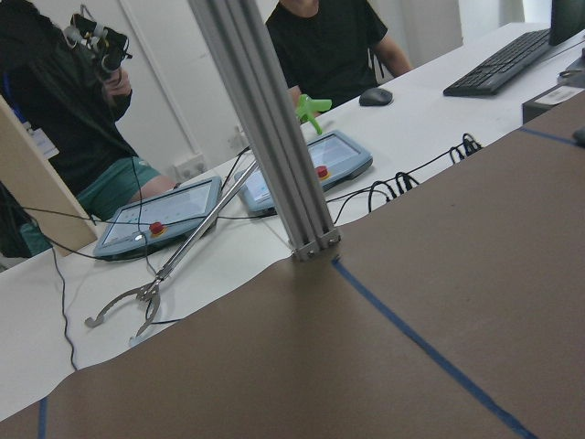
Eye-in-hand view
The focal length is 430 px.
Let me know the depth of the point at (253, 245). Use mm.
The camera is 859mm from the point at (253, 245).

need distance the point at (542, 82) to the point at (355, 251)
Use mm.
About 798mm, straight-line.

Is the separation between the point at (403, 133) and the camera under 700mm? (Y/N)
N

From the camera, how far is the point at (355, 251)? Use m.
It's 0.569m away.

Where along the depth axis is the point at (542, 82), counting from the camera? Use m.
The camera is 1.034m from the point at (542, 82).

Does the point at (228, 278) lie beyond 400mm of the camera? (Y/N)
Y

